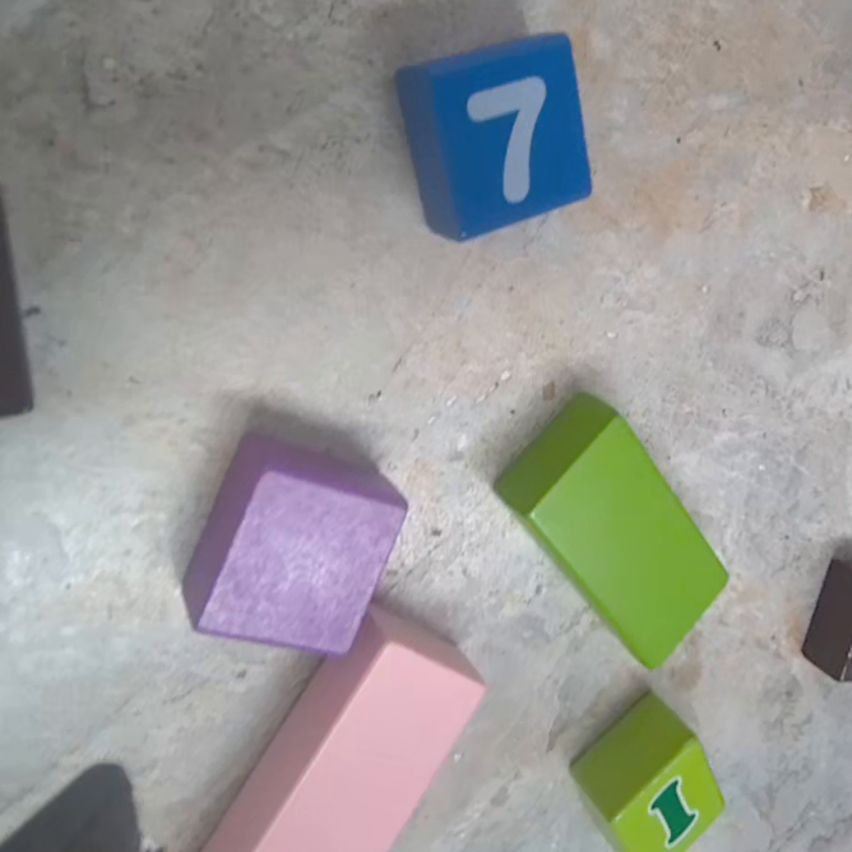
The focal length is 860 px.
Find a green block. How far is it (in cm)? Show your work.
Location: (584, 485)
Edges: (568, 573), (669, 489)
Apparent span = √((669 − 568)² + (573 − 489)²) = 131 px
Actual span ≈ 2.8 cm
Depth = focal length × actual span / apparent span = 860 × 2.8 / 131 = 18.4 cm
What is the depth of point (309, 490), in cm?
14.7
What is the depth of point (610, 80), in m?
0.176
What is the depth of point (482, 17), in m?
0.159
